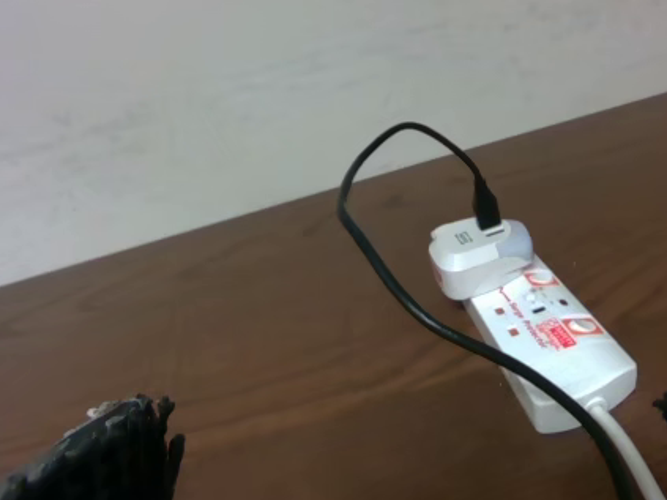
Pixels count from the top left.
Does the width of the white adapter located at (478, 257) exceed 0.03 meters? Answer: Yes
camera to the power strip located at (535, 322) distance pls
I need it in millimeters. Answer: 315
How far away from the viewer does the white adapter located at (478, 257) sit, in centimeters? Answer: 33.7
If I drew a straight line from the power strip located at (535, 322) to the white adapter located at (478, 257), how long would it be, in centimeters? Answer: 5.5
